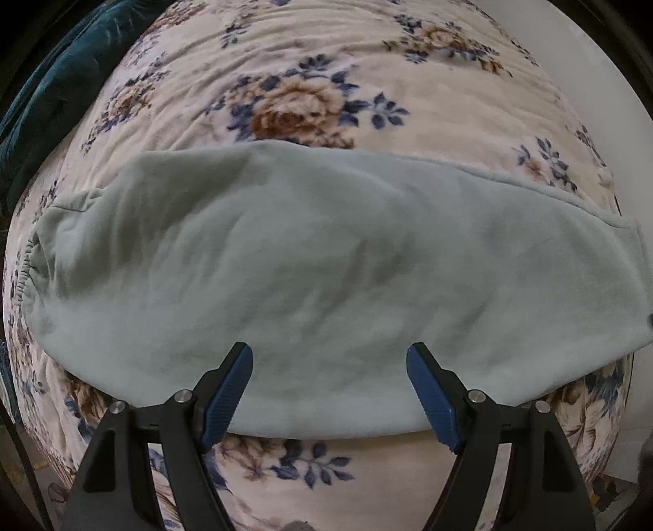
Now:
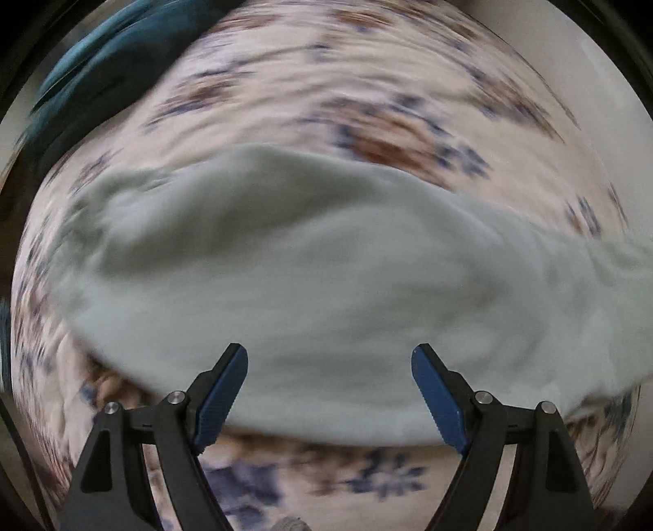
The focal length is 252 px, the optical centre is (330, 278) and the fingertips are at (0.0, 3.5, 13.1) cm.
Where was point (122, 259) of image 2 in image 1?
[69, 282]
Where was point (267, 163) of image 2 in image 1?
[151, 170]
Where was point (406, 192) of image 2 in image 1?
[285, 165]
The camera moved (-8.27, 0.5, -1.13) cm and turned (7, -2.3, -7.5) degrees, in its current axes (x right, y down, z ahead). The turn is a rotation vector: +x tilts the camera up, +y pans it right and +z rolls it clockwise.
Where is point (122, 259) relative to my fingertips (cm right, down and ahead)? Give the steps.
In image 1: (69, 282)
Lens distortion: too large to triangulate
Estimated depth ~ 20.7 cm
Right of the camera ~ -22.9 cm
Down from the camera ~ -2.1 cm
Offset = (right, down, depth) - fingertips = (-22.9, -2.1, 20.7) - (0.0, 3.5, 13.1) = (-22.9, -5.6, 7.6) cm
Between the fingers? no
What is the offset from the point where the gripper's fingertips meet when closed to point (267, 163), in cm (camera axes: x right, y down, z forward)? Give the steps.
In image 1: (151, 170)
Lens distortion: too large to triangulate
Estimated depth ~ 19.9 cm
Right of the camera ~ -5.5 cm
Down from the camera ~ -10.0 cm
Offset = (right, down, depth) - fingertips = (-5.5, -10.0, 19.9) - (0.0, 3.5, 13.1) = (-5.5, -13.5, 6.8) cm
Between the fingers? no
